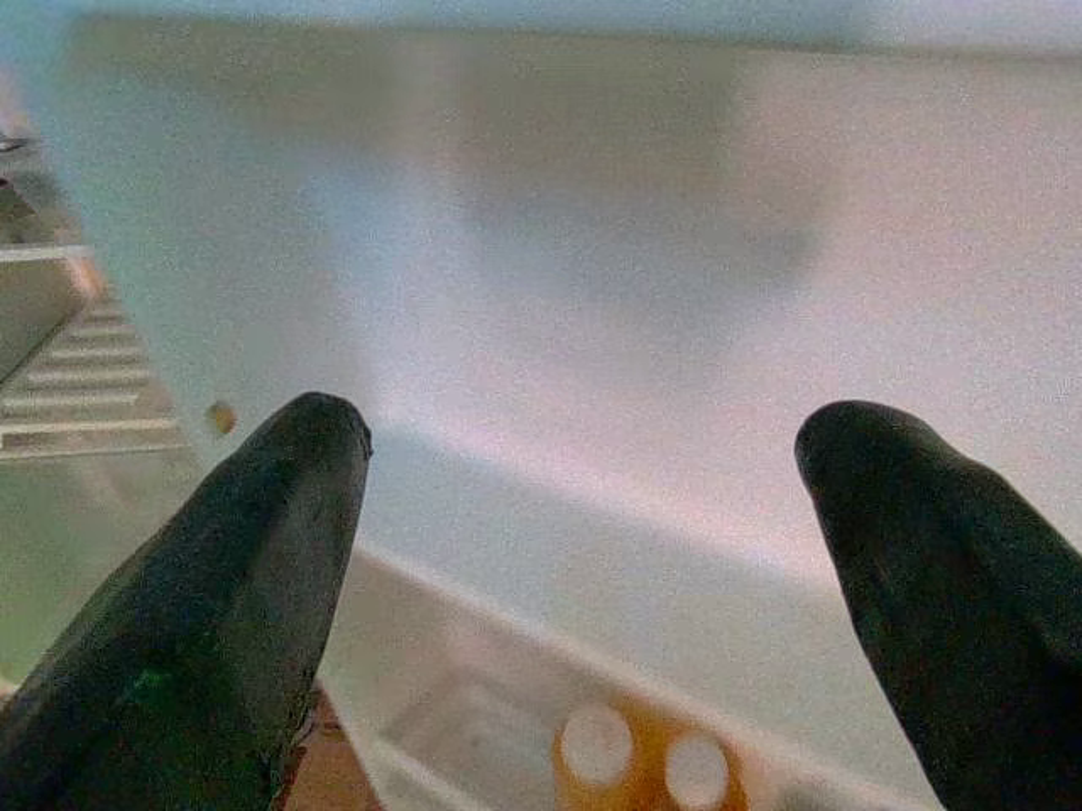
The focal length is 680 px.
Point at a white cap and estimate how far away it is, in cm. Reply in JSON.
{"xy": [595, 739], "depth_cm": 35.4}
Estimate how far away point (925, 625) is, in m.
0.07
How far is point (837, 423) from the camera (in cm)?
9.6
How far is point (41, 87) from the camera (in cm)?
17.8
